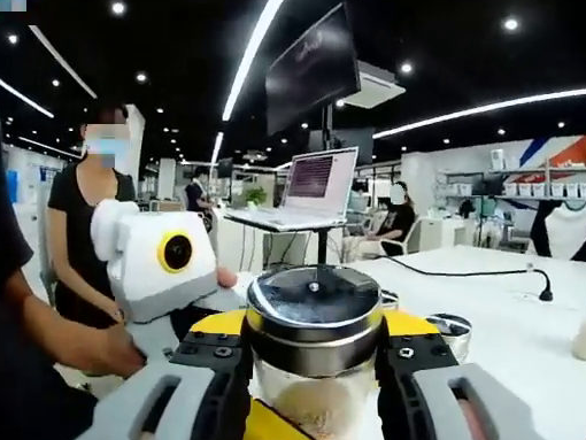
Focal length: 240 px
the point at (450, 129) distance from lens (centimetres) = 414
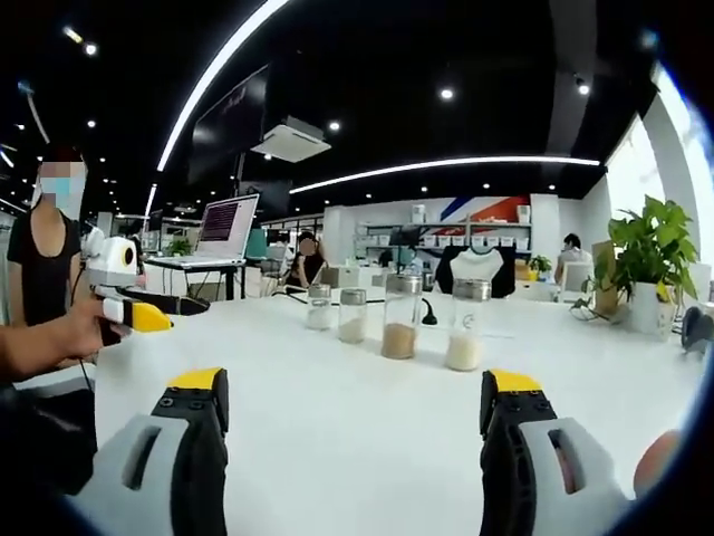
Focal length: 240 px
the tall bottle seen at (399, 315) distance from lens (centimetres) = 32
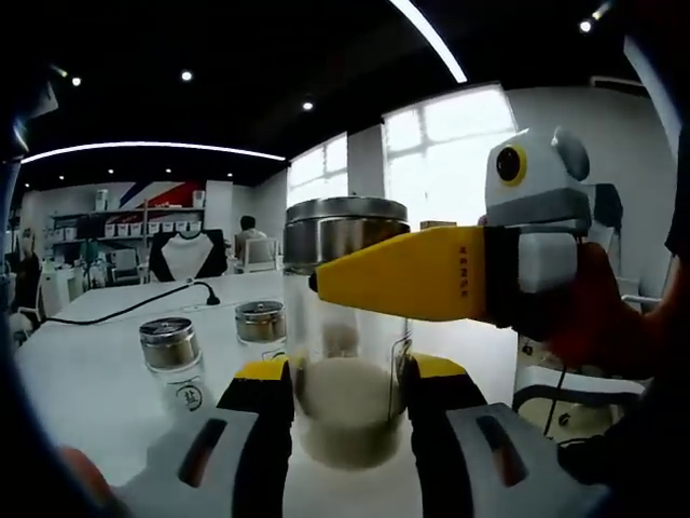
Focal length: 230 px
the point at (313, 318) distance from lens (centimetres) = 8
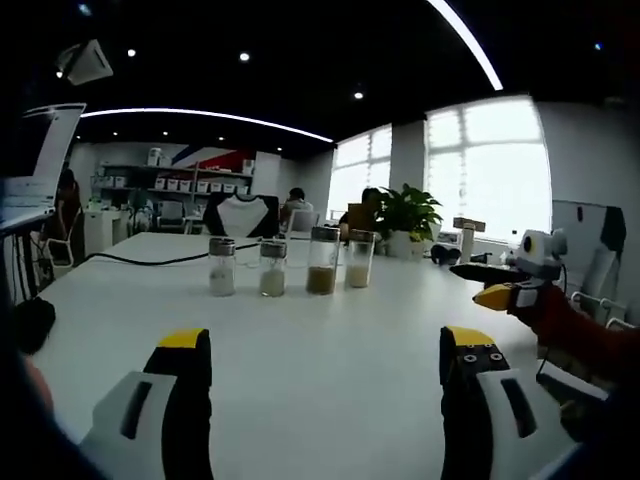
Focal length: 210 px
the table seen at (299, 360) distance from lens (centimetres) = 18
